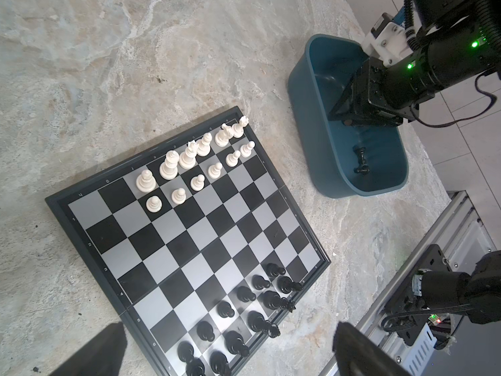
Question: In the wrist camera image, does the board at (172, 260) need to be moved right or left to be at the black chessman at (259, 325)?
Answer: Right

Question: Assuming the board at (172, 260) stays put, should the pawn at (232, 157) be carried down or up in the picture to reach it?
Answer: Down

Question: Does the gripper undershoot the board at (172, 260) with its fingertips when it advances 5.3 centimetres in its pointing direction? Write 1 for yes and 0 for no.
Answer: 1

Question: After the gripper moves 10 centimetres in its pointing direction, are the fingertips short of the point level with the pawn at (232, 157)? Write 1 for yes and 0 for no.
Answer: 1

Question: Measured from the black chessman at (259, 325), is the pawn at (232, 157) up or down in the camera frame?
Answer: Up

